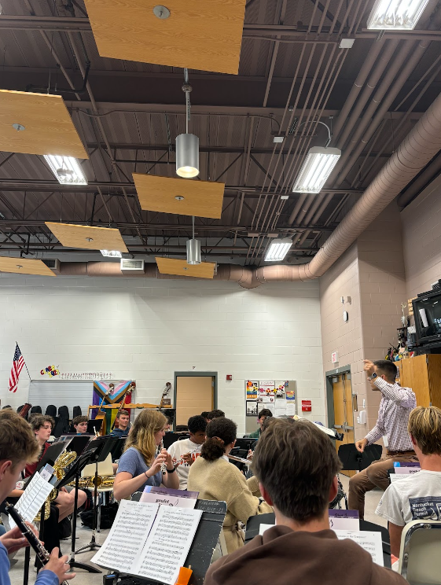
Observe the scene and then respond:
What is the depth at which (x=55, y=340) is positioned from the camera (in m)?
11.5

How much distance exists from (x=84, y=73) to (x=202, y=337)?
6.84 meters

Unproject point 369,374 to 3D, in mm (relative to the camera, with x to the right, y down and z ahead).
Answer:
(2556, 1417, 8223)

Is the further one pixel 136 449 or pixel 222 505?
pixel 136 449

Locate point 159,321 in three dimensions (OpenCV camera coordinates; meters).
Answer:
(-1.49, 0.71, 11.67)

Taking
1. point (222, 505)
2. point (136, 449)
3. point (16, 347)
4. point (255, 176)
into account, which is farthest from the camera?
point (16, 347)

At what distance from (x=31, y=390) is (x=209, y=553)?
1026cm

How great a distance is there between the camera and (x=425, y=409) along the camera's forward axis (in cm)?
267

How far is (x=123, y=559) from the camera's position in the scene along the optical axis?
2.07 m

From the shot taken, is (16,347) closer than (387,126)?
No

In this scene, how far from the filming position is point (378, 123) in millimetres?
6349

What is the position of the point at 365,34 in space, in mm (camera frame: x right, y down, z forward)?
(1403, -2482, 4714)

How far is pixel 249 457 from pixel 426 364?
3465 millimetres

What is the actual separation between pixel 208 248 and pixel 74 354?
4.12m

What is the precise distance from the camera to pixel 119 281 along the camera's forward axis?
38.9 feet

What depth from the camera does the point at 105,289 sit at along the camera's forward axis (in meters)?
11.8

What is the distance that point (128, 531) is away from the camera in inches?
85.9

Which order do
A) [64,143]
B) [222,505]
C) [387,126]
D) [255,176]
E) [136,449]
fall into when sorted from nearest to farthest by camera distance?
1. [222,505]
2. [136,449]
3. [64,143]
4. [387,126]
5. [255,176]

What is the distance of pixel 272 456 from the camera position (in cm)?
115

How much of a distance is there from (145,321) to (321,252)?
4.61m

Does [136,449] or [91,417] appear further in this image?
[91,417]

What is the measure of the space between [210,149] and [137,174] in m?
2.34

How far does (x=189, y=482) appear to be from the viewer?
310 cm
